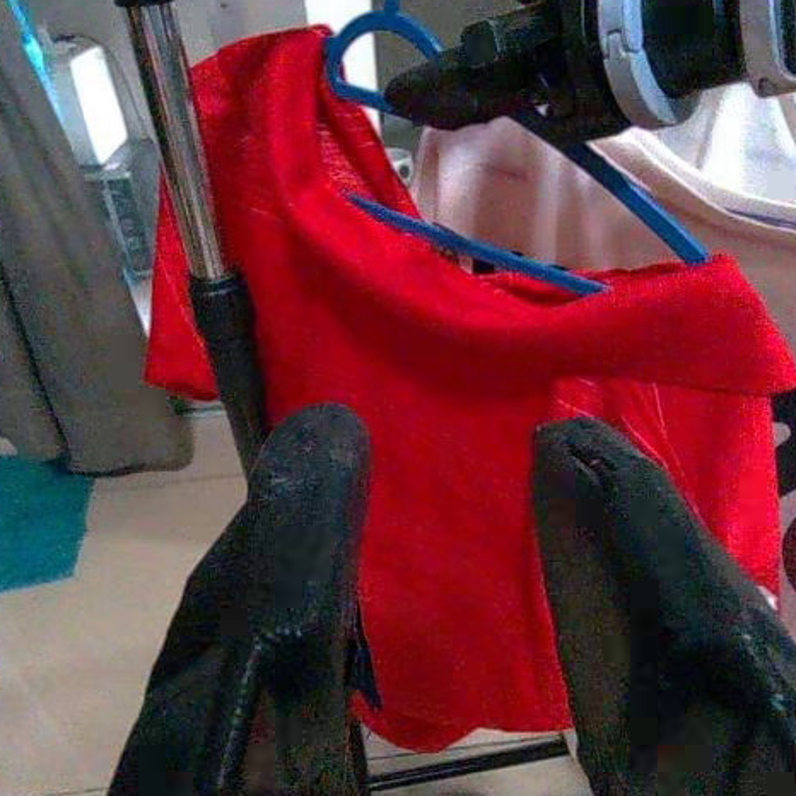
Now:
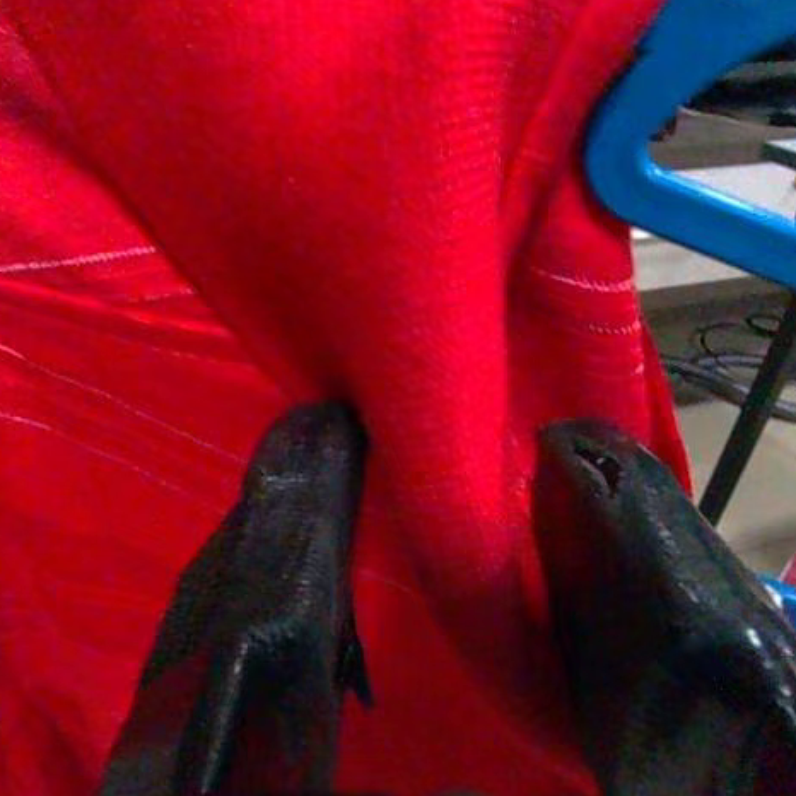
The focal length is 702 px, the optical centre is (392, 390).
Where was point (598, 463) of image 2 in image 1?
on the gripper
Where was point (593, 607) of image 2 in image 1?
on the gripper
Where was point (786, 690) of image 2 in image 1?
on the gripper
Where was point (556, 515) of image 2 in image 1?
on the gripper
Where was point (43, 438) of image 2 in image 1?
out of view
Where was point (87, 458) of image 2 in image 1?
out of view
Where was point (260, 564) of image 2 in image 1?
on the gripper
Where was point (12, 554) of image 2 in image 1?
out of view
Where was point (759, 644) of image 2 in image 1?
on the gripper
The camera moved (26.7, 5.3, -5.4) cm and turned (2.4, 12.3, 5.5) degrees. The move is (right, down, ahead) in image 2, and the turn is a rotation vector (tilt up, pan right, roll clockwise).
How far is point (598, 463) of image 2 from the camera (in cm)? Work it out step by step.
Same point in image 1: it moves with the camera, so can't triangulate
Depth by eye ~ 8.0 cm
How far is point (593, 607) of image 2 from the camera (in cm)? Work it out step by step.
Same point in image 1: it moves with the camera, so can't triangulate
Depth by eye ~ 7.4 cm
